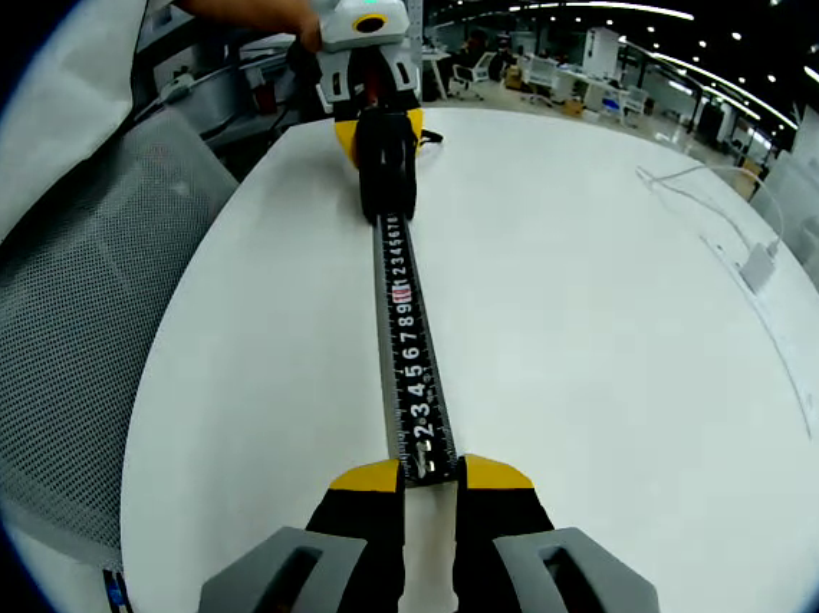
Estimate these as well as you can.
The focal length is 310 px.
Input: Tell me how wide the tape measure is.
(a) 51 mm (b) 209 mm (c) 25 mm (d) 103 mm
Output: (c)
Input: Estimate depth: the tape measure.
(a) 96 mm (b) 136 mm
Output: (b)
